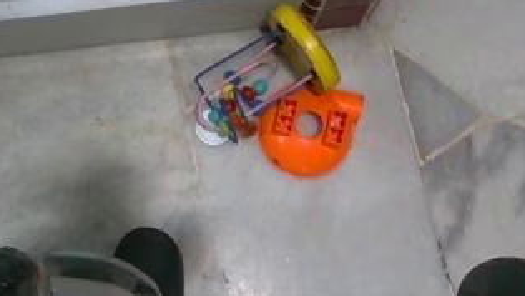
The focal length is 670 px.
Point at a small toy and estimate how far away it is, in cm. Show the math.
Pixel: (308, 132)
Edge pixels: (259, 130), (352, 135)
Size in the image = sqrt((352 - 259)**2 + (135 - 130)**2) = 93 px
True size ~ 8.8 cm
Distance = focal length * true size / size in the image = 670 * 8.8 / 93 = 63.4 cm
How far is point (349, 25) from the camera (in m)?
0.66
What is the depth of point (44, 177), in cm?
64.8
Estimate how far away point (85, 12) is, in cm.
57.7
